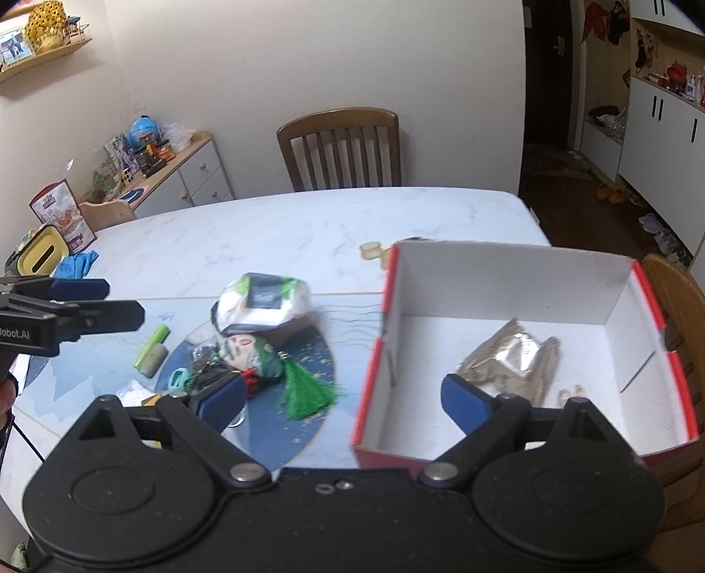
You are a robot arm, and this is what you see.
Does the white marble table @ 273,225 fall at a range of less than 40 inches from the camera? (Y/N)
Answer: Y
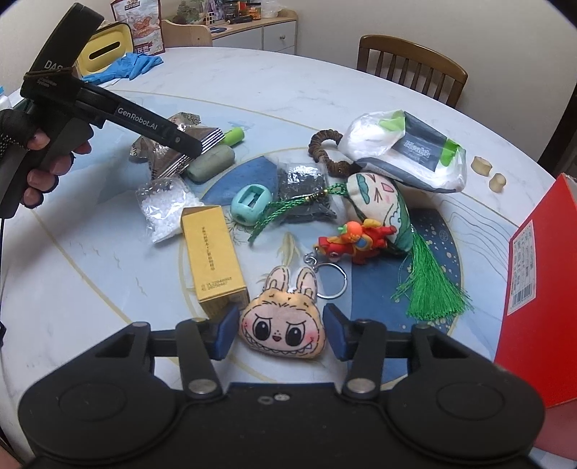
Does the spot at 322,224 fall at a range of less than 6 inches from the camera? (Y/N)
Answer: N
